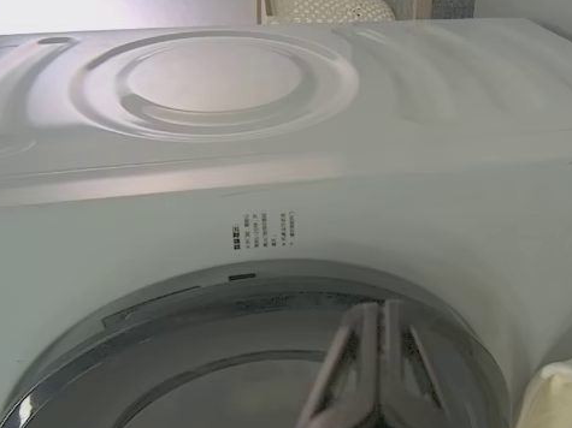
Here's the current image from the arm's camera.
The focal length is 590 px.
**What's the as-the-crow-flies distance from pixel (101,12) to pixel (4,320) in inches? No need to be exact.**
Approx. 33 inches.

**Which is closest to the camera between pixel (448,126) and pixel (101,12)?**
Pixel (448,126).

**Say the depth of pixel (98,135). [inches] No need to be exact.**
Approx. 18 inches.

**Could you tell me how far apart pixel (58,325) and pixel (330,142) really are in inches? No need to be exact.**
Approx. 9 inches.

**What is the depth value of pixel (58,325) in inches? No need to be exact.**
Approx. 17 inches.

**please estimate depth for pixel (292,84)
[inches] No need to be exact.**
Approx. 21 inches.

